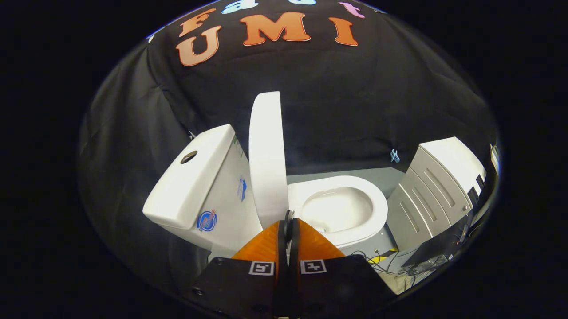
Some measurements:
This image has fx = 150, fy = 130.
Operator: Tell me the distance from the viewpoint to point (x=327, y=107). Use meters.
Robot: 0.828 meters
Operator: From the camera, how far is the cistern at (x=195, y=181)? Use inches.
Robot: 8.9 inches
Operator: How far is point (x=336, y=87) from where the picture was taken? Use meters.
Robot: 0.720 meters
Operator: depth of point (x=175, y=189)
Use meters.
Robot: 0.207 meters
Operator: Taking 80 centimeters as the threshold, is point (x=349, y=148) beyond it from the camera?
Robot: yes
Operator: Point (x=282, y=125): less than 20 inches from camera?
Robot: no
